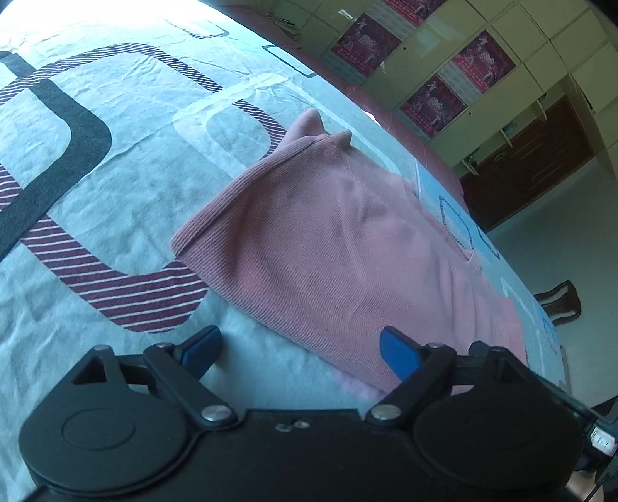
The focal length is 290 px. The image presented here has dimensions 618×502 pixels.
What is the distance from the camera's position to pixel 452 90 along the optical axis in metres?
1.82

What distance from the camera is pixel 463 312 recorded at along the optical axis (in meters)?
0.30

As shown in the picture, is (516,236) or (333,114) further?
(516,236)

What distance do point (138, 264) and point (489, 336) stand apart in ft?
1.31

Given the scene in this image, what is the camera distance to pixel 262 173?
0.20 meters

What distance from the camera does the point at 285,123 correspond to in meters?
0.29

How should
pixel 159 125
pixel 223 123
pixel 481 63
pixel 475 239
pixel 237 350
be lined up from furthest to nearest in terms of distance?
pixel 481 63
pixel 475 239
pixel 223 123
pixel 159 125
pixel 237 350

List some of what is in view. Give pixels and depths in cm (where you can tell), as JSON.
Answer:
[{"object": "chair", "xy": [560, 305]}, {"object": "sweater", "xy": [340, 247], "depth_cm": 23.0}, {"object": "sheet", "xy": [97, 193], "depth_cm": 13.5}]

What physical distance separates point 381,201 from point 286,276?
170 mm

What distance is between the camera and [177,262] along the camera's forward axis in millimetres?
150

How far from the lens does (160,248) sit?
0.15m

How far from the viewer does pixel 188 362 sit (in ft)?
0.32

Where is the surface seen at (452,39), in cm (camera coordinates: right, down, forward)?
(117.1, -173.8, 150.8)

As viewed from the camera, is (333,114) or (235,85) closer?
(235,85)

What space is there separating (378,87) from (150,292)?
2.48m

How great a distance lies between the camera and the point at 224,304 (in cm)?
15.4

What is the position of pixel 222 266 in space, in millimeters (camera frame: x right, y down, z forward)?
(-45, 2, 157)

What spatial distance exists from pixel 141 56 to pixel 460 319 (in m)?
0.46
